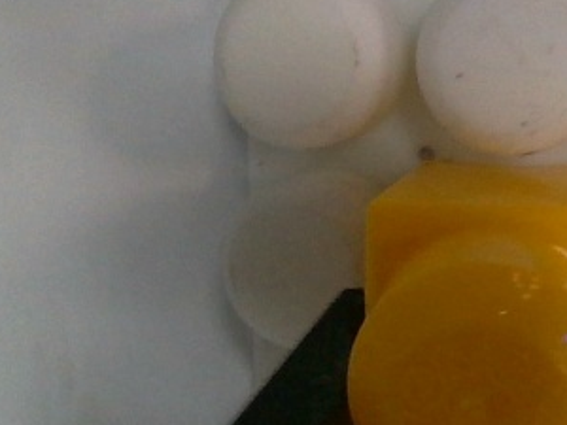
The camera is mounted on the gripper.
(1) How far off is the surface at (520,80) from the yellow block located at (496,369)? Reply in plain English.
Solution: ~4.0 centimeters
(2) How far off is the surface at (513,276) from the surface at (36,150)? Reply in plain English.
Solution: ~11.0 centimeters
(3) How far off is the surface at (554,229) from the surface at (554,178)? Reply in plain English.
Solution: ~1.9 centimeters
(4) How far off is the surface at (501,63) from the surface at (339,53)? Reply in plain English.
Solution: ~2.3 centimeters
